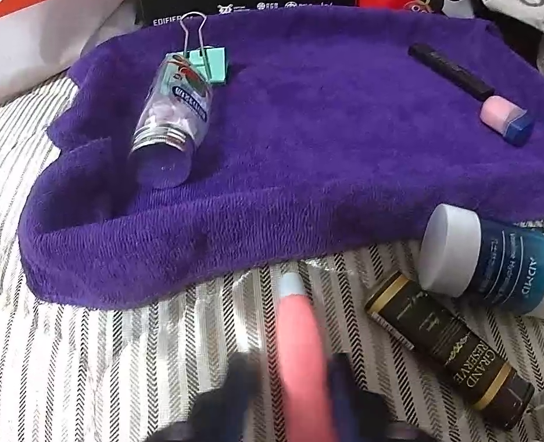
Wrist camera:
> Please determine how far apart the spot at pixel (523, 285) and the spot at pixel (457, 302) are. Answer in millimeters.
32
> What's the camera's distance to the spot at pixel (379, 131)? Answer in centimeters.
19.6
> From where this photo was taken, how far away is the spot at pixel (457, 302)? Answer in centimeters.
13.3
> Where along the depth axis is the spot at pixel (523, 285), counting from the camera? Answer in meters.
0.109
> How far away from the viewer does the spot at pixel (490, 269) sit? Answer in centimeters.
11.1
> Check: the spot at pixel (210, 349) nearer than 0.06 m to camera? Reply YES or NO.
NO
